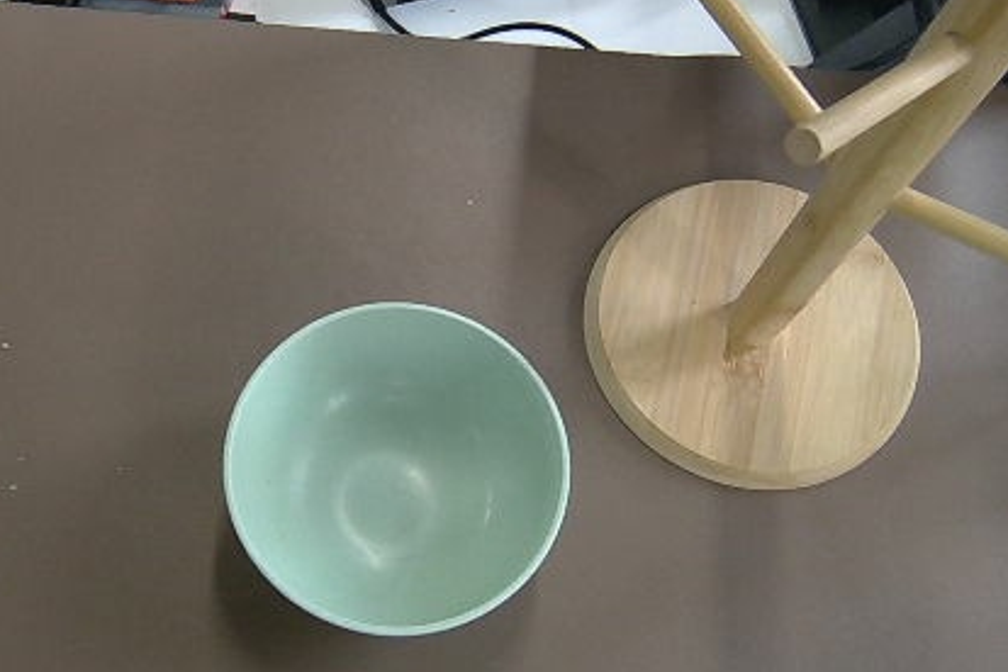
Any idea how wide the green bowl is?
About 13.3 cm

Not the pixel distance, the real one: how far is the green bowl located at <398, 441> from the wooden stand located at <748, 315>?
About 15.9 cm

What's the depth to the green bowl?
About 48.2 cm

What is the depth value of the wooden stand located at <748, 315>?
About 48.2 cm

